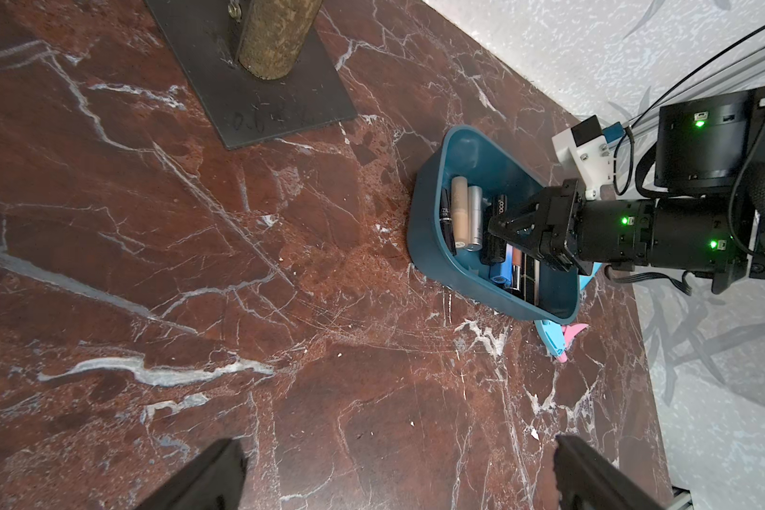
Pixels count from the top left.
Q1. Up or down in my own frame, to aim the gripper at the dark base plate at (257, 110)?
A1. Up.

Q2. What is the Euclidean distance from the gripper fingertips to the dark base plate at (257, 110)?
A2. 11.3 in.

